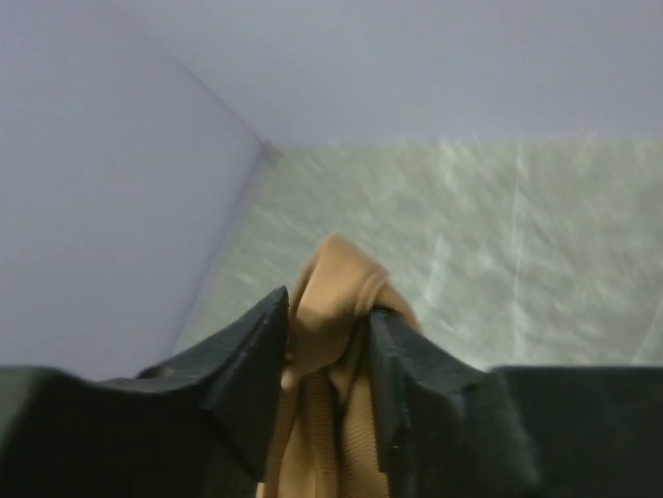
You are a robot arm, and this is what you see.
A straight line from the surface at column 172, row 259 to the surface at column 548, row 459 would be 33.9 in long.
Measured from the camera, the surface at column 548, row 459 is 1.2 in away.
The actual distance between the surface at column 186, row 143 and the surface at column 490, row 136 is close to 22.5 in.
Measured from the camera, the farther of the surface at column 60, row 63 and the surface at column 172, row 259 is the surface at column 172, row 259.
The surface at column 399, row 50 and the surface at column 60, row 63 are 21.1 in apart.
